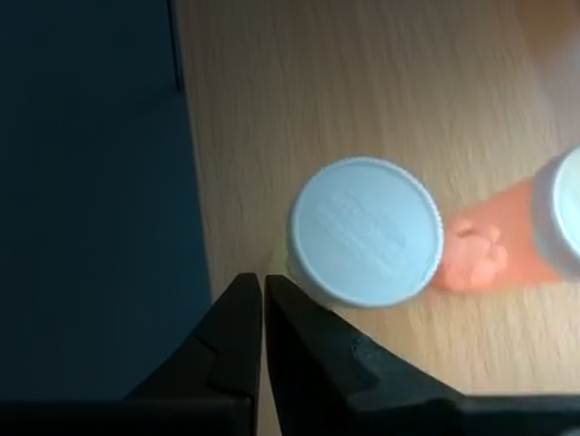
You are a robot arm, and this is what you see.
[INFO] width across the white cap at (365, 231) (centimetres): 2.7
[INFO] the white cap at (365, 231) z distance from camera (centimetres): 8.5
